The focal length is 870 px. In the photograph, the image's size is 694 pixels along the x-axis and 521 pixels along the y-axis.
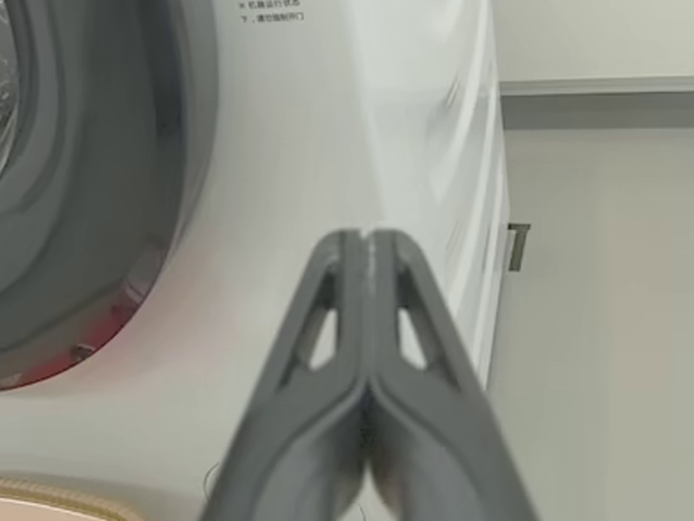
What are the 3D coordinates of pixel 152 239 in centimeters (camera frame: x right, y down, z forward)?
(-9.4, -1.1, 41.5)

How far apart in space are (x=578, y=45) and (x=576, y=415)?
1.613 ft

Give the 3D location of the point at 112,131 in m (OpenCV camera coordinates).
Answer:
(-0.107, -0.058, 0.386)

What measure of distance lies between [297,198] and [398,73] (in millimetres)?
84

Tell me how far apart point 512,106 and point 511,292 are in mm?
421

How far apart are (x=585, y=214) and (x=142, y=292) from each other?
0.671 metres

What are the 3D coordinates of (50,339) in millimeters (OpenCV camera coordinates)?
(-161, 42, 463)

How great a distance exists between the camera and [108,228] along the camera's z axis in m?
0.414

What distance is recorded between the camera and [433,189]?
54.2 cm

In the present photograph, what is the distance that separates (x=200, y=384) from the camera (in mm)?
540

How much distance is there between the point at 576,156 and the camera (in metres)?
1.097

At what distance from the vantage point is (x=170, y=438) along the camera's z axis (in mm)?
580

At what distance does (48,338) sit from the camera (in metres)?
0.463

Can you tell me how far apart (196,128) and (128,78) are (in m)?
0.038

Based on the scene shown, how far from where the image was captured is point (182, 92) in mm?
375

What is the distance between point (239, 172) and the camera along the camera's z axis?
1.429ft

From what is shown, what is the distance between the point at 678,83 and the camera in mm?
1033
